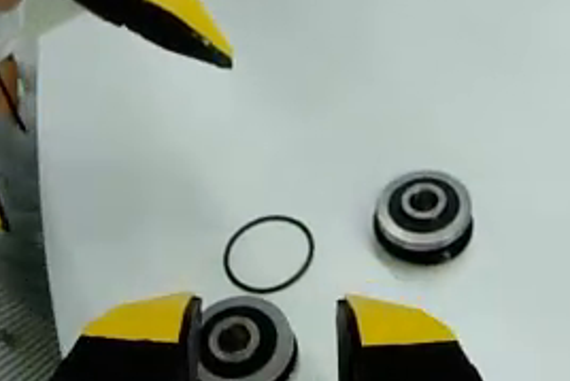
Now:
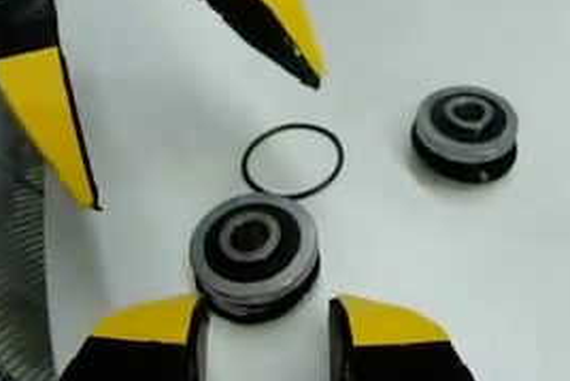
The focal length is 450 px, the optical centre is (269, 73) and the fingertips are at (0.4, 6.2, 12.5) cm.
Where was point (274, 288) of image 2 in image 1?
out of view
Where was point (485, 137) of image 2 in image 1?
[442, 222]
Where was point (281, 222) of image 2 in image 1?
[260, 324]
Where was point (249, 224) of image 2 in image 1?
[233, 328]
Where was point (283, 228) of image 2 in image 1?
[262, 330]
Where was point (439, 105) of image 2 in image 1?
[396, 195]
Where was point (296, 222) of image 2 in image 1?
[273, 323]
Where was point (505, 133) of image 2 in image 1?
[460, 214]
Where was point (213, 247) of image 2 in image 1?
[204, 348]
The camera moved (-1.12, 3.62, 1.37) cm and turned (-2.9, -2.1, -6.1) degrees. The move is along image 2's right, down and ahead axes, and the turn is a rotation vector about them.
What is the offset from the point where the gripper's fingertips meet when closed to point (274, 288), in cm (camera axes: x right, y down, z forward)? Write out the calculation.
In image 1: out of view, so can't triangulate
Depth ≈ 12.0 cm
Right of the camera ≈ 0.1 cm
Down from the camera ≈ 6.2 cm
Offset = (right, down, depth) - fingertips = (0.1, 6.2, 12.0) - (0.4, 6.2, 12.5) = (-0.3, 0.0, -0.5) cm
Between the fingers? yes
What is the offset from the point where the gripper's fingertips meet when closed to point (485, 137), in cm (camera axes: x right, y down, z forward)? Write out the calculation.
In image 1: (442, 222)
Lens distortion: too large to triangulate
Depth ≈ 15.3 cm
Right of the camera ≈ 8.1 cm
Down from the camera ≈ 2.4 cm
Offset = (right, down, depth) - fingertips = (8.1, 2.4, 15.3) - (0.4, 6.2, 12.5) = (7.7, -3.8, 2.8) cm
Between the fingers? no
